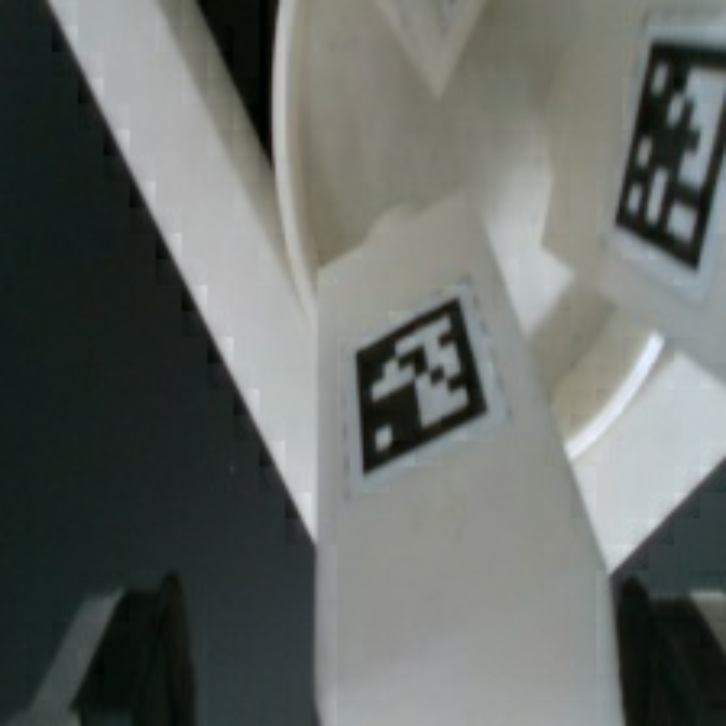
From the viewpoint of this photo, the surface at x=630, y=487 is 5 inches away.
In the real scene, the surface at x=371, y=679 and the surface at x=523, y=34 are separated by 4 inches, point to point.
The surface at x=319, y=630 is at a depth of 3 inches.
